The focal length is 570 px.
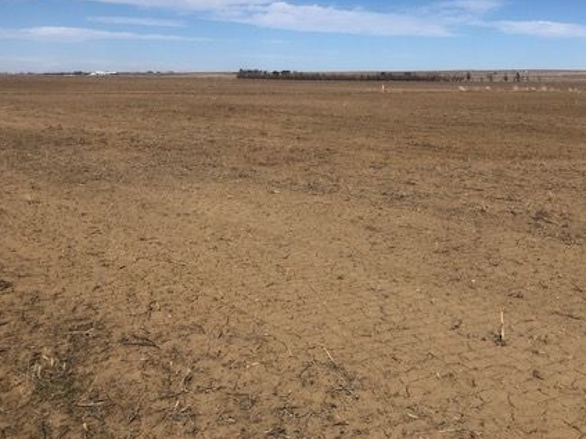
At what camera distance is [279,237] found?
27.7ft

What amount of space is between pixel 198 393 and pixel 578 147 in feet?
52.9

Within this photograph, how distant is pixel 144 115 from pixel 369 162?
1712 cm

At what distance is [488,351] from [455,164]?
9.78 meters

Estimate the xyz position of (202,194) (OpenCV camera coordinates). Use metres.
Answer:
(-1.73, -0.48, 11.14)

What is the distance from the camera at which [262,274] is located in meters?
7.01

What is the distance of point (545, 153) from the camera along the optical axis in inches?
631

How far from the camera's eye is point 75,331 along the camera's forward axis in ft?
18.4

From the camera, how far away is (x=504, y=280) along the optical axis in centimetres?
660

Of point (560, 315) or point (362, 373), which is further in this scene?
point (560, 315)

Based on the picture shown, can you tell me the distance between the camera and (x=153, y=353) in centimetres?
518

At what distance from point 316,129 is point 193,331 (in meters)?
17.8

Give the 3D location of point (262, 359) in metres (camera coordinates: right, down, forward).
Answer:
(-0.26, 1.23, 5.07)

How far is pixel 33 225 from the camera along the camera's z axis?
9.19m

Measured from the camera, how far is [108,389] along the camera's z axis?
15.3ft

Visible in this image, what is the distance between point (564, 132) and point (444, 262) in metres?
16.5

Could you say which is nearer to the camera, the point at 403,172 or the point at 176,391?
the point at 176,391

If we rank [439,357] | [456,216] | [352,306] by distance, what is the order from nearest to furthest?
[439,357]
[352,306]
[456,216]

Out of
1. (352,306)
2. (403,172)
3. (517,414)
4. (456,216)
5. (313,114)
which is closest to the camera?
(517,414)

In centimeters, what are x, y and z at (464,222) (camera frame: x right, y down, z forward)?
(275, 4, 897)

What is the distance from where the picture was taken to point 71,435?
4108 millimetres

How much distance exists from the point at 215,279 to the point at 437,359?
2971 mm

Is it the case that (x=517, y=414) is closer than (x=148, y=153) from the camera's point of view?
Yes
